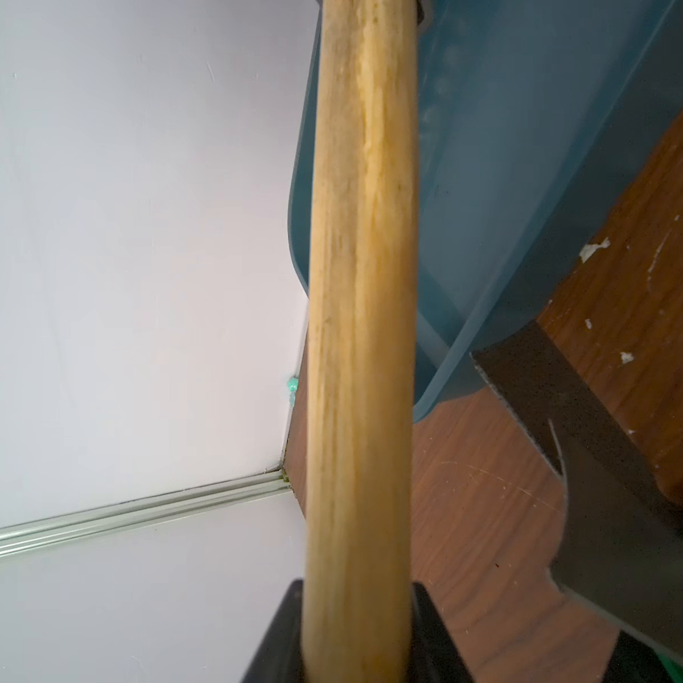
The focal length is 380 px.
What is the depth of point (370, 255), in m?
0.08
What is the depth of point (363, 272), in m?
0.08
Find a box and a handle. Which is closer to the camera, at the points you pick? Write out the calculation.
Box: pixel (484, 176), depth ≈ 24.1 cm
Handle: pixel (362, 296), depth ≈ 7.9 cm
Depths: 7.9 < 24.1
Answer: handle
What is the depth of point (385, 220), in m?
0.08
